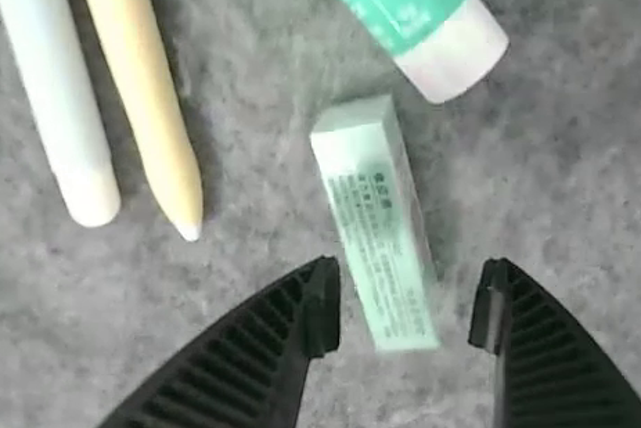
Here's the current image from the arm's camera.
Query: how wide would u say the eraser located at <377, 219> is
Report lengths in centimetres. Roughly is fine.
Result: 2 centimetres
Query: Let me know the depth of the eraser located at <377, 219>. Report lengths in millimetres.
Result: 139 millimetres
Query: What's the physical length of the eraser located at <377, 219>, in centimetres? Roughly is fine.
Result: 6 centimetres
